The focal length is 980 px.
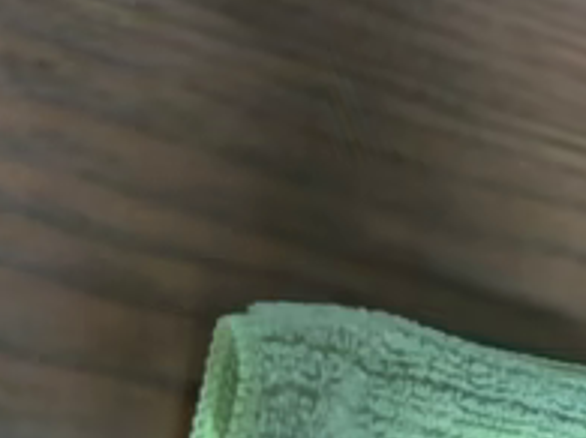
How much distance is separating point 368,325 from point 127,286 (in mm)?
46

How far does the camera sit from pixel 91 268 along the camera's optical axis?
191 mm

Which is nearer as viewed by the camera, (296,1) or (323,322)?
(323,322)

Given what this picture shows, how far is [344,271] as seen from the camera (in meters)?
0.204

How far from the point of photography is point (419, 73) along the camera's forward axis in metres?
0.219

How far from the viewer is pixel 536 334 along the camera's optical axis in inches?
8.35

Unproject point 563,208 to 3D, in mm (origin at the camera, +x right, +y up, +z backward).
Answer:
(62, 3, -221)

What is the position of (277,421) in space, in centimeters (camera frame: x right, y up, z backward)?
(-0.2, -3.5, -16.9)

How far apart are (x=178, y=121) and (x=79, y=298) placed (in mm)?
39

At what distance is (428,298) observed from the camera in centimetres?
20.7

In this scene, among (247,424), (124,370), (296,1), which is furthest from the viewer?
(296,1)

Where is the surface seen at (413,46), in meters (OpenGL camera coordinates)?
(0.027, 0.038, -0.220)

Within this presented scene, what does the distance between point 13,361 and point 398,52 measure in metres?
0.100

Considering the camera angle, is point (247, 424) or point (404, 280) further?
point (404, 280)

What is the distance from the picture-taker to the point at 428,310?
207 mm

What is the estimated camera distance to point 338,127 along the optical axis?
8.30 inches

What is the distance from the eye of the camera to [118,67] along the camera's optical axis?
0.202m

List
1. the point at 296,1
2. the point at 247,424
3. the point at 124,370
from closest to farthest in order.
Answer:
the point at 247,424 < the point at 124,370 < the point at 296,1

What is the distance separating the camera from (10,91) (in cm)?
19.5

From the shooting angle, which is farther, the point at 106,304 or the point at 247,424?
the point at 106,304

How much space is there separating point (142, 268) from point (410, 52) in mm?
75
